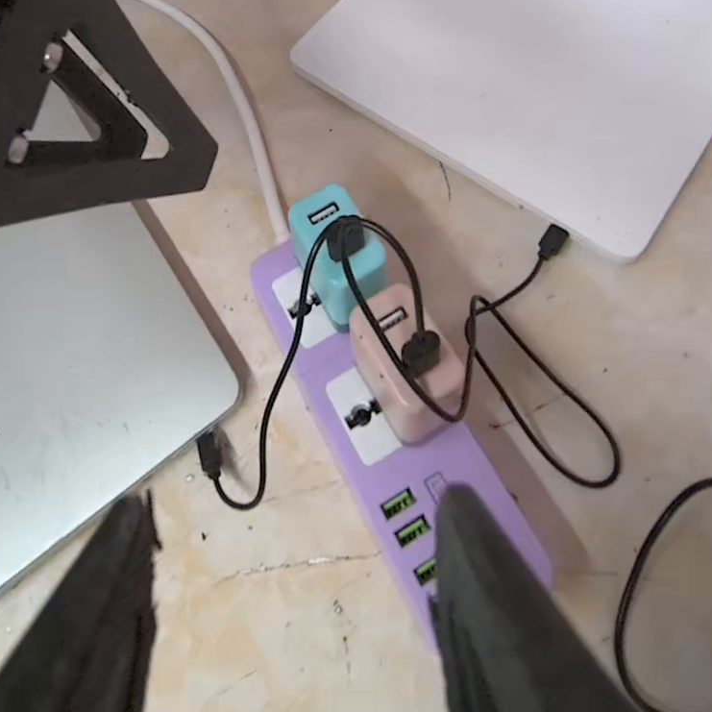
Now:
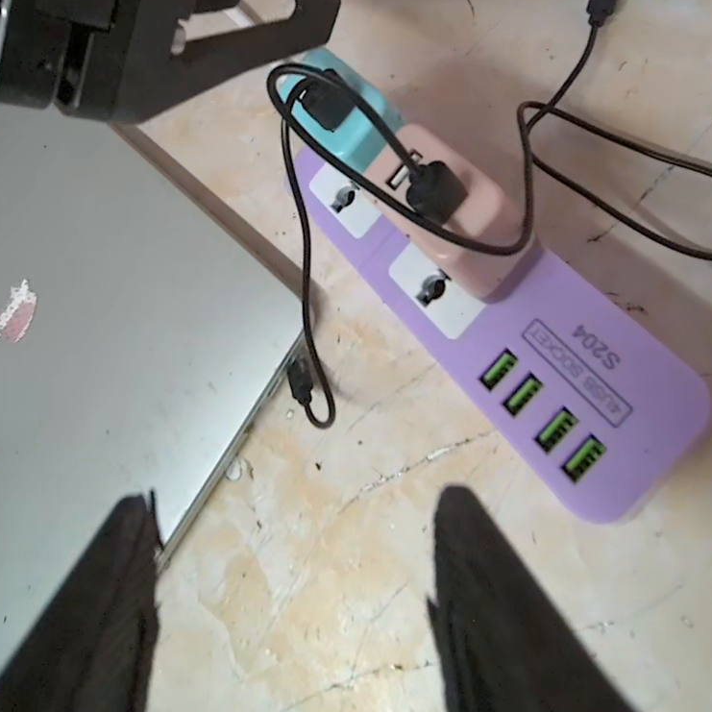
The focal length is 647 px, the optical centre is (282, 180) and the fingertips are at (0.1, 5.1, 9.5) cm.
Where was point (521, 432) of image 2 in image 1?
[404, 561]
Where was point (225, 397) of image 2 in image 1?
[136, 442]
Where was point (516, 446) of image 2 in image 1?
[395, 573]
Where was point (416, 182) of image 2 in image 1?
[419, 340]
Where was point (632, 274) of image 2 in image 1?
[514, 466]
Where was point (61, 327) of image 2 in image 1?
out of view
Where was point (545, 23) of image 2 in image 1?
[503, 236]
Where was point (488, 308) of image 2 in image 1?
[402, 449]
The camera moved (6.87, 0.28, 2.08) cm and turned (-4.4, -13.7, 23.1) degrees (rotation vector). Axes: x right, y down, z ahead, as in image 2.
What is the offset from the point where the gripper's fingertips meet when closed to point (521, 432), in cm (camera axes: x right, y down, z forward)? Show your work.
Match in image 1: (404, 561)
Lens distortion: small
Without the rotation = (404, 561) rotated by (4.4, 13.7, -23.1) degrees = (707, 420)
Shift in x = 707 - 521 = 186 px
Pixels from centre = 707 - 282 = 425 px
Depth = (focal length × move right - pixels from centre × move ahead) / shift = (647 × 6.87 - 425 × 2.08) / 186 = (4444.89 - 884) / 186 = 3560.89 / 186 = 19.1 cm
Right of the camera ≈ 7.1 cm
Down from the camera ≈ 6.9 cm
From the fingertips = (right, down, depth) - fingertips = (7.1, 6.9, 19.1) - (0.1, 5.1, 9.5) = (7.0, 1.8, 9.6) cm
If I closed now, would that point be between the fingertips? no
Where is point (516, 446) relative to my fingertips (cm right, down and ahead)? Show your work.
Match in image 1: (395, 573)
Lens distortion: small
Without the rotation = (395, 573) rotated by (4.4, 13.7, -23.1) degrees = (702, 434)
Shift in x = 702 - 516 = 186 px
Pixels from centre = 702 - 282 = 420 px
Depth = (focal length × move right - pixels from centre × move ahead) / shift = (647 × 6.87 - 420 × 2.08) / 186 = (4444.89 - 873.6) / 186 = 3571.29 / 186 = 19.2 cm
Right of the camera ≈ 6.9 cm
Down from the camera ≈ 7.4 cm
From the fingertips = (right, down, depth) - fingertips = (6.9, 7.4, 19.2) - (0.1, 5.1, 9.5) = (6.8, 2.3, 9.7) cm
If I closed now, would that point be between the fingertips? no
